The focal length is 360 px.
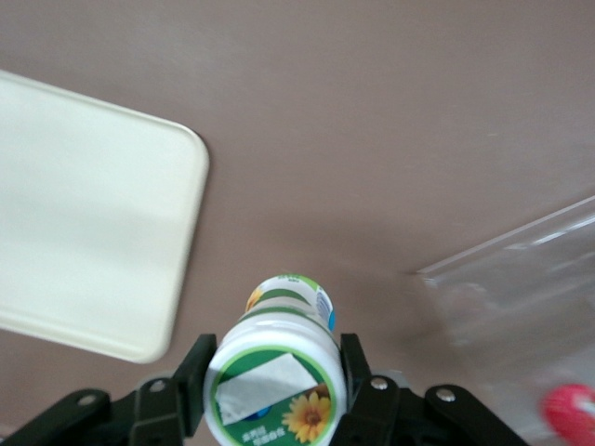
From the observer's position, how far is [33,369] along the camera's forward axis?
41.7 cm

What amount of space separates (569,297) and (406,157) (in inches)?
9.50

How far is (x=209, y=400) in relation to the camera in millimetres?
127

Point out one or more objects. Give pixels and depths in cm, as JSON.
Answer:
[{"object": "green gum", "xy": [275, 373], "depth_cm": 12.5}]

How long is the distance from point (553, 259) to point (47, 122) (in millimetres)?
547

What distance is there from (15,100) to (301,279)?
36.0cm

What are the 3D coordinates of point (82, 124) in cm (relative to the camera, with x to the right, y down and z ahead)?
(-22.2, -10.0, 35.9)

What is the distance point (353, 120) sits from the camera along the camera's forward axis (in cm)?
35.7

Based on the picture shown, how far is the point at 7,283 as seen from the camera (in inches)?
15.51

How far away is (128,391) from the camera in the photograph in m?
0.42

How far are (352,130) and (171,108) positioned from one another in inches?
7.20

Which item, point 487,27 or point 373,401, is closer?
point 373,401

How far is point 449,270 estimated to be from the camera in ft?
1.27

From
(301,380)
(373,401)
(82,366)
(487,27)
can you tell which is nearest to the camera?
(373,401)

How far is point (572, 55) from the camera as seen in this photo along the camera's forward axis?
0.34 metres

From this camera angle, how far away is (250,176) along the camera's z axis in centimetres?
37.0

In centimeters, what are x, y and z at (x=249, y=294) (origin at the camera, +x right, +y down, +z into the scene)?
(-5.8, 7.8, 39.6)

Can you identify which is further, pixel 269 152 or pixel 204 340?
pixel 269 152
